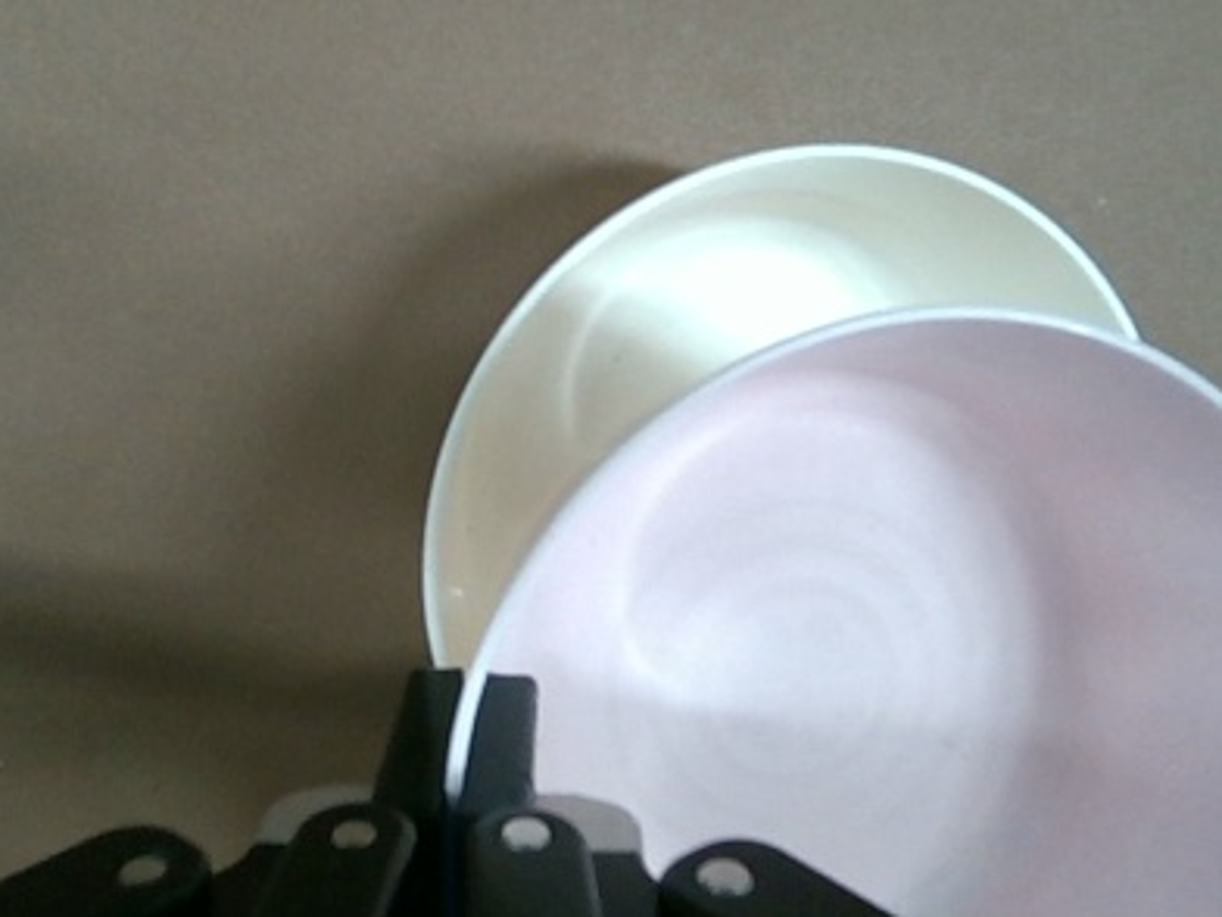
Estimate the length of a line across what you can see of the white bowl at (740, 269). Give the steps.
Actual size ≈ 10.9 cm
Edge pixels: (430, 488), (1025, 201)
Apparent size = √((1025 - 430)² + (488 - 201)²) = 661 px
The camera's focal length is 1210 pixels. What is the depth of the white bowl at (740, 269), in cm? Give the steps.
Depth = focal length × actual size / apparent size = 1210 × 10.9 / 661 = 20.0 cm
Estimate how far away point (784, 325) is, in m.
0.21
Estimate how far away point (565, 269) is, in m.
0.20
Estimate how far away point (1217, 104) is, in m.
0.23
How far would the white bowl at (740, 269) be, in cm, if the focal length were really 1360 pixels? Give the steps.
Depth = focal length × actual size / apparent size = 1360 × 10.9 / 661 = 22.4 cm
